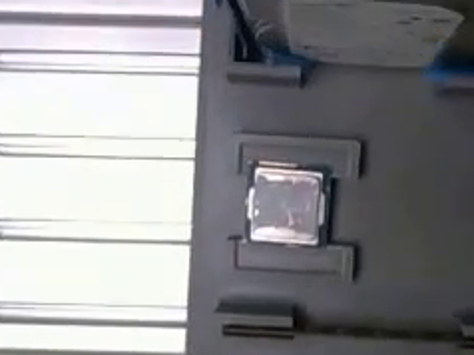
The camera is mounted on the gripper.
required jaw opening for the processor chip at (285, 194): 3.5 centimetres
